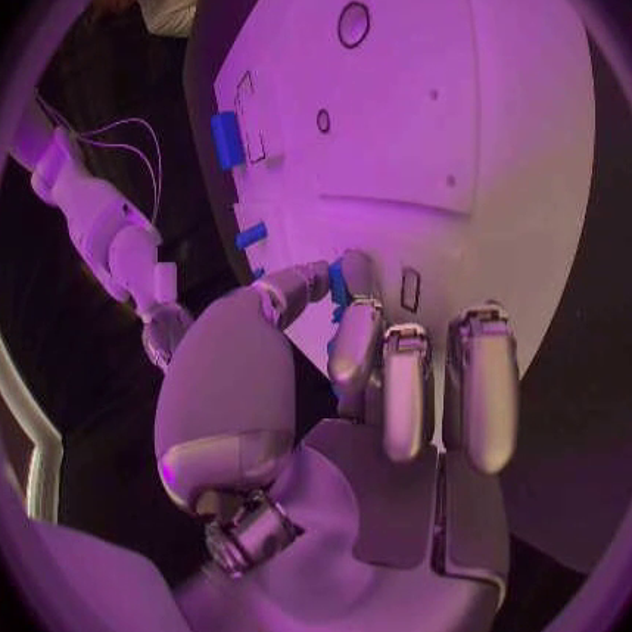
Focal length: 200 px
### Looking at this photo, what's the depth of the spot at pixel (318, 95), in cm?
~9.6 centimeters.

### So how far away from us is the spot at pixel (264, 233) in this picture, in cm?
~23.2 centimeters.

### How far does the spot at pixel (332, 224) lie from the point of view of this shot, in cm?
~14.5 centimeters.

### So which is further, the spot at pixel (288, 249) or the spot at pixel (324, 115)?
The spot at pixel (288, 249).

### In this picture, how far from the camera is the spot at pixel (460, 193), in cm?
~6.5 centimeters.

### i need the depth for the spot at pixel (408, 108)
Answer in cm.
~6.4 centimeters.

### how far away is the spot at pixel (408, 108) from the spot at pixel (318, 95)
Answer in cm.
~6.4 centimeters.

